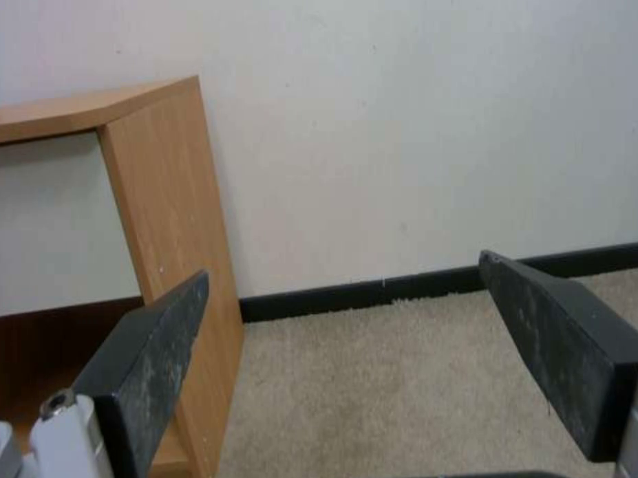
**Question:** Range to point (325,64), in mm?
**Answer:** 667

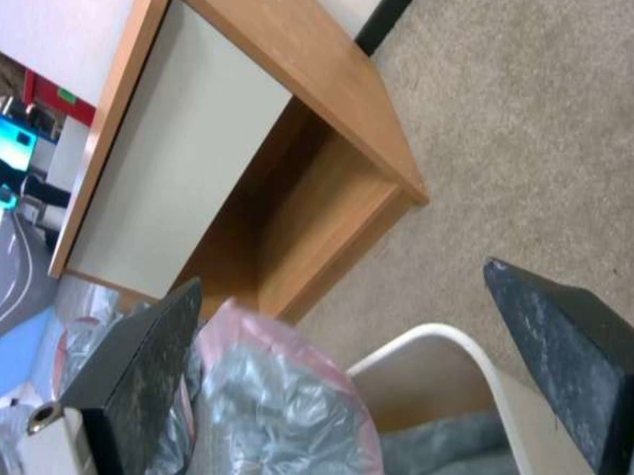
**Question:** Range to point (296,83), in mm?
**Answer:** 413

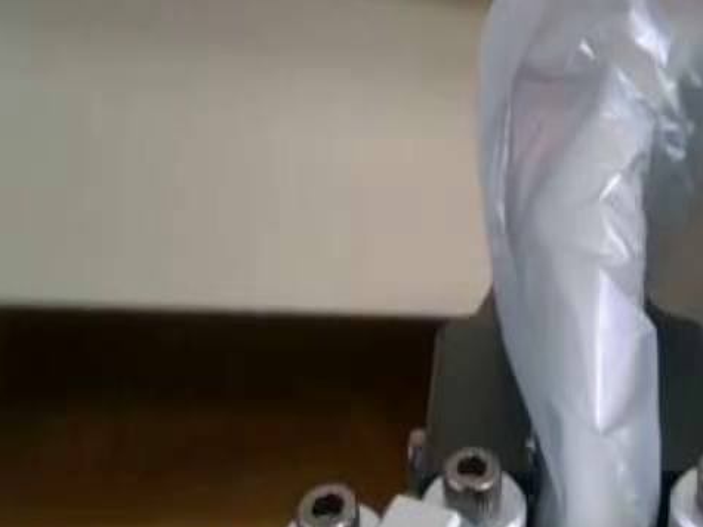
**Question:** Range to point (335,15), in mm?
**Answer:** 319

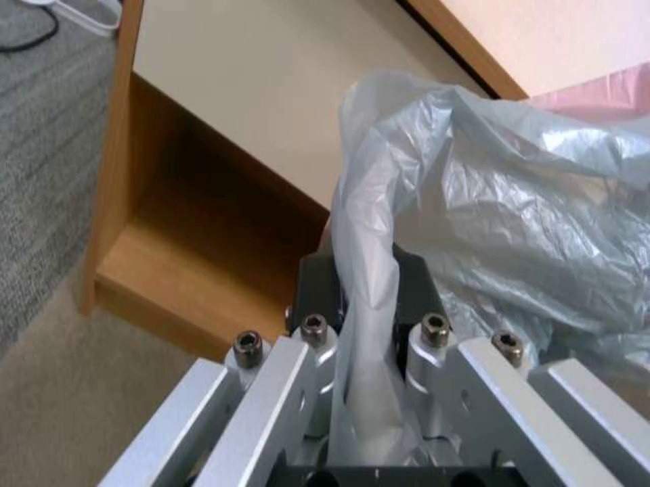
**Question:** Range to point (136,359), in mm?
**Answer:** 415

